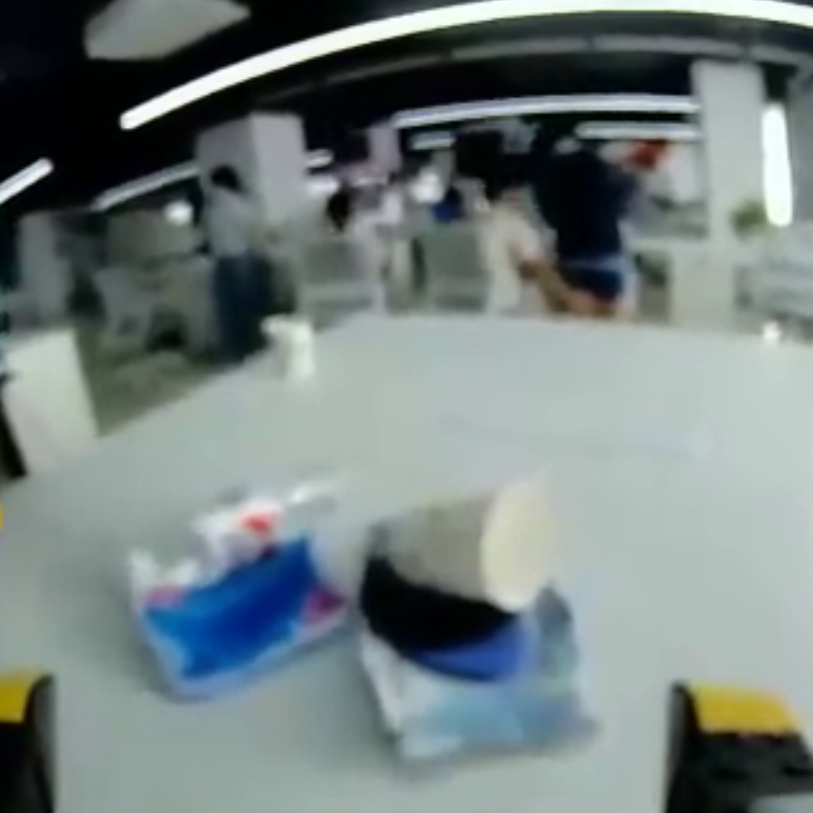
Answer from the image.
front-most of the cup seen at (484, 549), the long white strip seen at (330, 37):
cup
